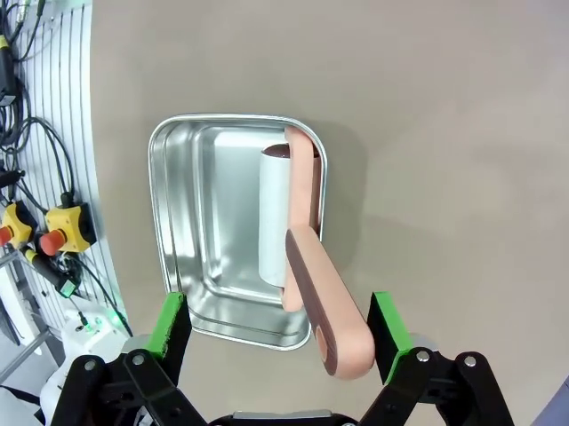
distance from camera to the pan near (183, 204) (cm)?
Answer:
26.9 centimeters
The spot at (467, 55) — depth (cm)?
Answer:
19.3 centimeters
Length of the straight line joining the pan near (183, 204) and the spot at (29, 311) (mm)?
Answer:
838 millimeters
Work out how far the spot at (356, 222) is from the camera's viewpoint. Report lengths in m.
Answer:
0.261 meters
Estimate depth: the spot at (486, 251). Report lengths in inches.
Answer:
9.5 inches
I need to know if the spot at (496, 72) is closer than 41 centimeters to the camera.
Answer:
Yep
